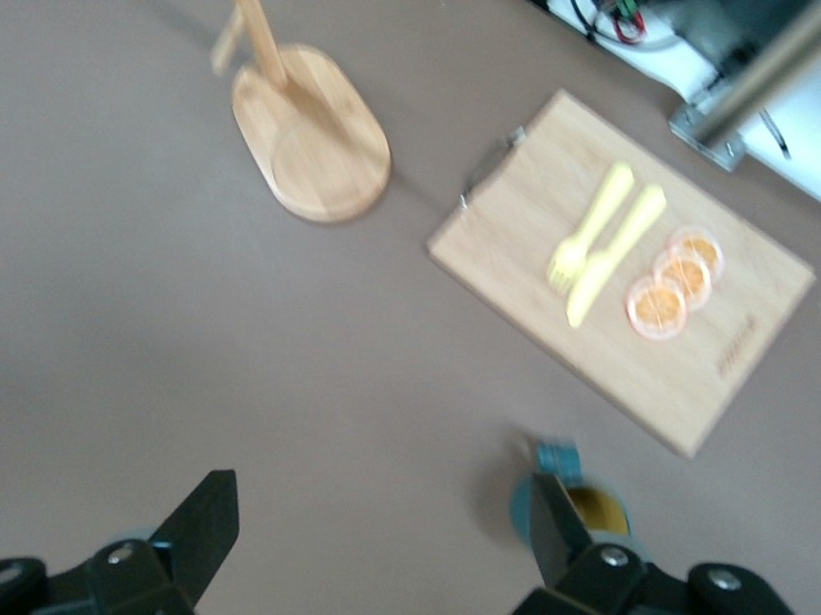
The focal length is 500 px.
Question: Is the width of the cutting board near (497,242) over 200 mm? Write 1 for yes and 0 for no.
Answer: 1

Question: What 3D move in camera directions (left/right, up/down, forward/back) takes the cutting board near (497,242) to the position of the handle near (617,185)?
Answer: 128 mm right, 62 mm up, 5 mm forward

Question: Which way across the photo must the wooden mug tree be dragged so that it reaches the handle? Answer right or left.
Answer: right

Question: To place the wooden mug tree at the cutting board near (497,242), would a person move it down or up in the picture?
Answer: down

